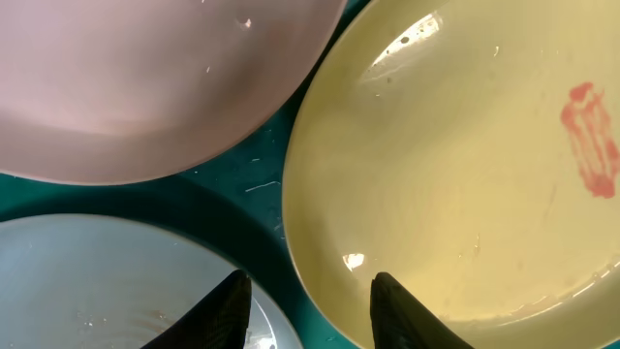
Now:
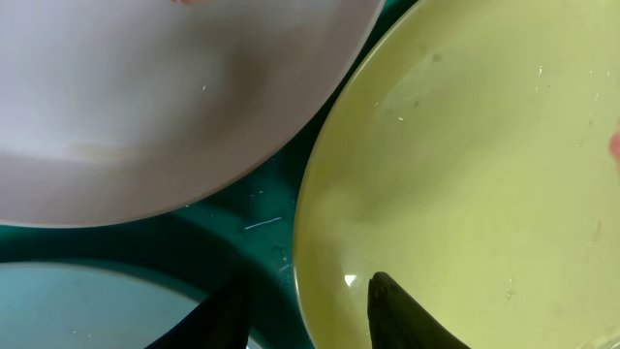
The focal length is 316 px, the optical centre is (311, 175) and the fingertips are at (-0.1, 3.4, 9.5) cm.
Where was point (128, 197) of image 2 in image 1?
[147, 161]
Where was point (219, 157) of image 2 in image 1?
[220, 127]
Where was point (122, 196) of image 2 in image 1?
[143, 160]
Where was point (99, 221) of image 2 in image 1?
[123, 180]
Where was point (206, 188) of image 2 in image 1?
[208, 152]
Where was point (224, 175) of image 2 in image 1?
[224, 141]
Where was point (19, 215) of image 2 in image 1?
[58, 174]
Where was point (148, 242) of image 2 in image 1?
[162, 202]
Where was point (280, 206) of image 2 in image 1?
[275, 170]
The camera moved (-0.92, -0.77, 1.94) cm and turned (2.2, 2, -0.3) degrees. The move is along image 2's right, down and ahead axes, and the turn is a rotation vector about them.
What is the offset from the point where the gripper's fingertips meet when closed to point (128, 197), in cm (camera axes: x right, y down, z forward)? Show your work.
Same point in image 1: (147, 161)
Lens distortion: small
Corrected for the turn = (147, 161) rotated by (-2.2, -2, 0.3) degrees = (133, 172)
Parallax in y = 172 − 197 = -25 px
Pixels from centre = 172 − 175 = -3 px
Depth = (focal length × move down − pixels from centre × move ahead) / parallax = (316 × (-0.77) − (-3) × 1.94) / (-25) = (-243.32 − (-5.82)) / (-25) = -237.5 / (-25) = 9.5 cm
Right of the camera = (x − centre x) × depth / focal length = (128 − 311) × 9.5 / 316 = -5.5 cm
Down from the camera = (y − centre y) × depth / focal length = (197 − 175) × 9.5 / 316 = 0.7 cm
Offset = (right, down, depth) − fingertips = (-5.5, 0.7, 9.5) − (-0.1, 3.4, 9.5) = (-5.4, -2.7, 0.0) cm
Is that point where the fingertips would close? no
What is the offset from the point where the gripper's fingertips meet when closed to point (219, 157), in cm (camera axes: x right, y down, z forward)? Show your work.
Same point in image 1: (220, 127)
Lens distortion: small
Corrected for the turn = (220, 127) rotated by (-2.2, -2, 0.3) degrees = (209, 138)
Parallax in y = 138 − 157 = -19 px
Pixels from centre = 138 − 175 = -37 px
Depth = (focal length × move down − pixels from centre × move ahead) / parallax = (316 × (-0.77) − (-37) × 1.94) / (-19) = (-243.32 − (-71.78)) / (-19) = -171.54 / (-19) = 9.0 cm
Right of the camera = (x − centre x) × depth / focal length = (219 − 311) × 9.0 / 316 = -2.6 cm
Down from the camera = (y − centre y) × depth / focal length = (157 − 175) × 9.0 / 316 = -0.5 cm
Offset = (right, down, depth) − fingertips = (-2.6, -0.5, 9.0) − (-0.1, 3.4, 9.5) = (-2.5, -3.9, -0.5) cm
Is that point where the fingertips would close? no
